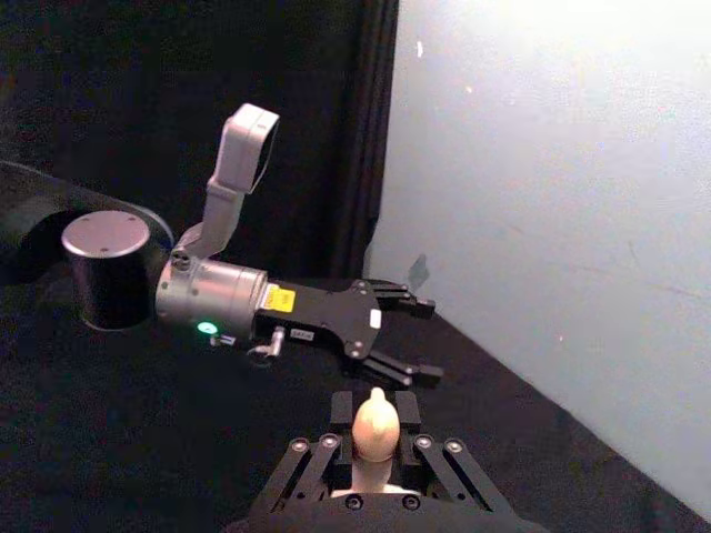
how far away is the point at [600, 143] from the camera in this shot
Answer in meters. 0.481 meters
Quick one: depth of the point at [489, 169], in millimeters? 652 millimeters
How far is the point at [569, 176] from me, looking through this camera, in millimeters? 519 millimeters
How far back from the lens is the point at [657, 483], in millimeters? 406 millimeters
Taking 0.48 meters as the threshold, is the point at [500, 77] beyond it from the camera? yes
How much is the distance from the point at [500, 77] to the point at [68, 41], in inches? 27.8 inches
